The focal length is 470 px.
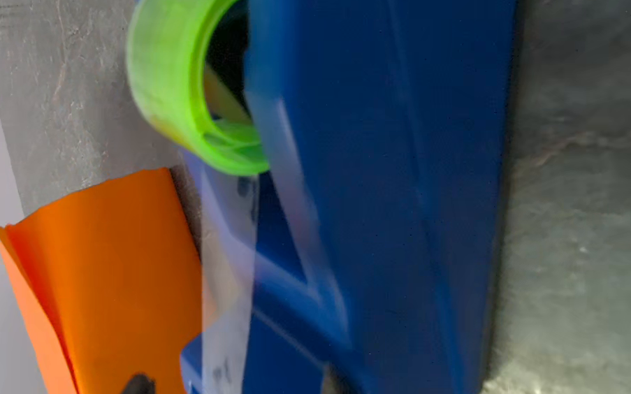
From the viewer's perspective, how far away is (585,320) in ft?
0.399

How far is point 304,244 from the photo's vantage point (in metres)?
0.093

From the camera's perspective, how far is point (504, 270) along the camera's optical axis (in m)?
0.132

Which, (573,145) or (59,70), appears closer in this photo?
(573,145)

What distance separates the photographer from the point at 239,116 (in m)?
0.084

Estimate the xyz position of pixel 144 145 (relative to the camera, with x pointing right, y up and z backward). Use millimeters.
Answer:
(-106, 30, -279)

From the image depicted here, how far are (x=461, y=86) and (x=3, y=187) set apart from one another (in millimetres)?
851

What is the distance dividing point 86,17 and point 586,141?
1.001ft

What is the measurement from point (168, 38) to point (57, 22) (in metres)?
0.353

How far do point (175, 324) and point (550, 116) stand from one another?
0.184 meters

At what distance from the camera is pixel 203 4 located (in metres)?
0.071

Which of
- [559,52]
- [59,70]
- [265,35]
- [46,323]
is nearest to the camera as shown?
[265,35]

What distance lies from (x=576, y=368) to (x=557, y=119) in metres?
0.055

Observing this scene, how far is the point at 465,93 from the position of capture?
0.099 metres

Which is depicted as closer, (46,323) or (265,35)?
(265,35)

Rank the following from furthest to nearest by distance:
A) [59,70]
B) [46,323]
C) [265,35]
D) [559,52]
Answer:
1. [59,70]
2. [46,323]
3. [559,52]
4. [265,35]

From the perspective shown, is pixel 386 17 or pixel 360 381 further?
pixel 360 381

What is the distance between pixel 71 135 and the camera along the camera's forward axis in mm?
400

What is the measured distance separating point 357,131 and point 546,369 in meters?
0.084

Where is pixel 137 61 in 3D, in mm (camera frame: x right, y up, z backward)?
(-32, 23, -79)

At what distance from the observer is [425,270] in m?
0.109

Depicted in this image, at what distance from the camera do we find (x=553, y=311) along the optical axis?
127 millimetres

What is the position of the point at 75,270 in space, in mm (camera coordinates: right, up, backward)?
(-113, -32, -211)
